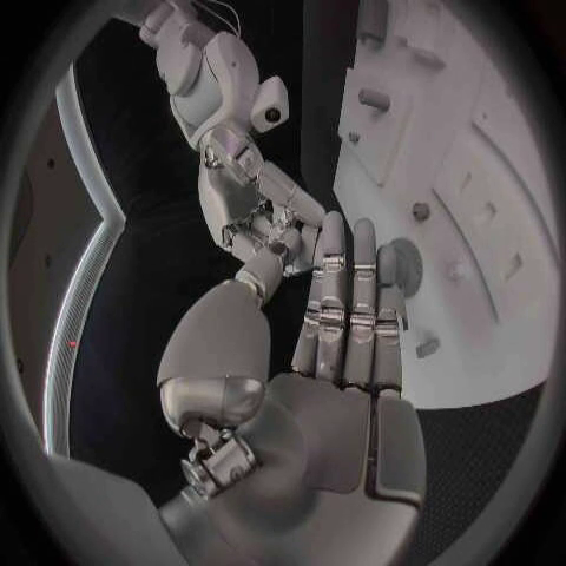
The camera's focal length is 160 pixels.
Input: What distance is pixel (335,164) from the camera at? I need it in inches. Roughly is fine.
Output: Close to 13 inches.
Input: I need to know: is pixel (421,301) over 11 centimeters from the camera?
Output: Yes.
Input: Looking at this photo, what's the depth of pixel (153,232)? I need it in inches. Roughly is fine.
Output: 42 inches, roughly.
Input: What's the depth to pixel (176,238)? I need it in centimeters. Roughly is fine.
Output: Close to 99 centimeters.
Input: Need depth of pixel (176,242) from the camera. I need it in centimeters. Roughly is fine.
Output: The camera is 97 centimeters from pixel (176,242).
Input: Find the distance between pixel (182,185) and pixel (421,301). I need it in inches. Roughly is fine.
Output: Somewhere around 68 inches.
